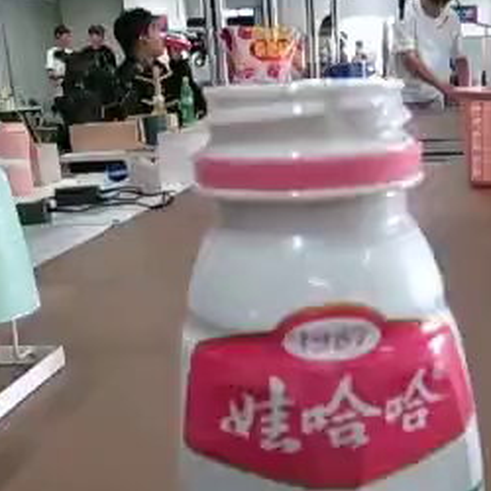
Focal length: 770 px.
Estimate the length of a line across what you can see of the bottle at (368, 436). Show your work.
True size ≈ 5.4 cm
Edges: (181, 436), (478, 436)
Size in the image = 478 - 181 = 297 px
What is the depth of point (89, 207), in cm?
140.8
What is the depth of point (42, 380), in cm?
54.9
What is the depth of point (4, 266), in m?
0.425
